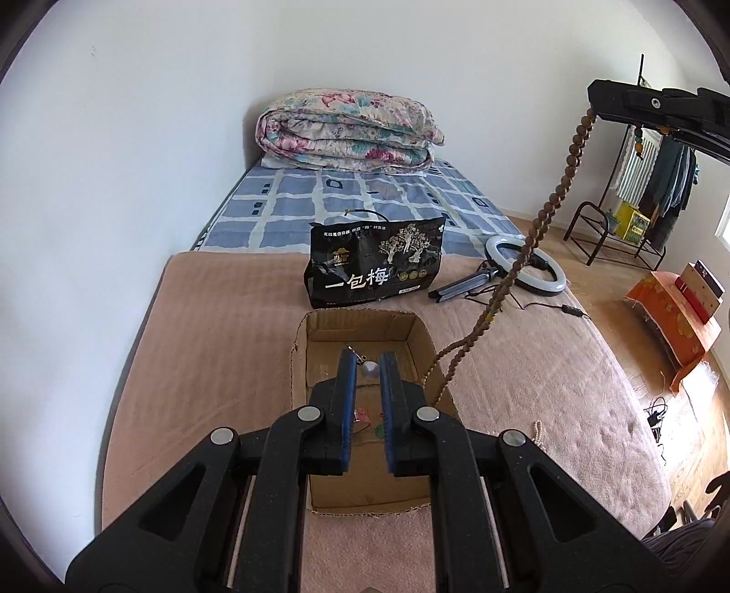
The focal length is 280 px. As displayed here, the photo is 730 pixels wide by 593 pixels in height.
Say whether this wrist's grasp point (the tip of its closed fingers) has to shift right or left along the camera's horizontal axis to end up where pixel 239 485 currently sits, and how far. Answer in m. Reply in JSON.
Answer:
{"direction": "left", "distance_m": 0.034}

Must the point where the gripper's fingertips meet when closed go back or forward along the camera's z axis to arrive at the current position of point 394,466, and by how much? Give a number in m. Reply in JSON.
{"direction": "back", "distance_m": 0.064}

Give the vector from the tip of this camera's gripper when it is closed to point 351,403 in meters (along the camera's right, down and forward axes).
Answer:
(-0.004, 0.003, -0.045)

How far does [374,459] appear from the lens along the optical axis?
0.933ft

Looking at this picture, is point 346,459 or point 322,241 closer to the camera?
point 346,459

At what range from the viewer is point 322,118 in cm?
89.0

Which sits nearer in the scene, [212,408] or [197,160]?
[212,408]

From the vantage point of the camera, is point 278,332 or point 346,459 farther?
point 278,332

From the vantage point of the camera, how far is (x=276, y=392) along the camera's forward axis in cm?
33.6

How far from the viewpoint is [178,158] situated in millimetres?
448

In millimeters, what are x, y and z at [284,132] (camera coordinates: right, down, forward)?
(-311, -585, 914)

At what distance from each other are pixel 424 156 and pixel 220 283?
0.949 m

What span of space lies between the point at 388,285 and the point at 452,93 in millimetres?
1436

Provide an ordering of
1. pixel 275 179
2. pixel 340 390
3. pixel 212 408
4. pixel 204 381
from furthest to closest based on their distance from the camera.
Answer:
pixel 275 179
pixel 204 381
pixel 212 408
pixel 340 390

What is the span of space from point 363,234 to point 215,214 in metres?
0.539

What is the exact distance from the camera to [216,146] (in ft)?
2.073

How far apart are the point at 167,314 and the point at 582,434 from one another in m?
0.728

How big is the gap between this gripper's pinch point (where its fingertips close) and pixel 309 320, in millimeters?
262

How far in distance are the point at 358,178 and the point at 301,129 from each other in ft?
0.952

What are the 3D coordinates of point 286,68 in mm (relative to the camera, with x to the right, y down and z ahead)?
(-410, -1124, 1072)

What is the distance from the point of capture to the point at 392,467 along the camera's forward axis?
2.63 inches

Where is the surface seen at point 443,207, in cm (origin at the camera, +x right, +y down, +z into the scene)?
(26.4, -27.5, 91.5)

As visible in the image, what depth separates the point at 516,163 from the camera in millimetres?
1586

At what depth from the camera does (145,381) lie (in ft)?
0.959

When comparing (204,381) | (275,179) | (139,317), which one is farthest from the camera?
(275,179)

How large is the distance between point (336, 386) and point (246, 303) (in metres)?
0.398

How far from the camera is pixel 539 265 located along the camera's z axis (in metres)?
0.686
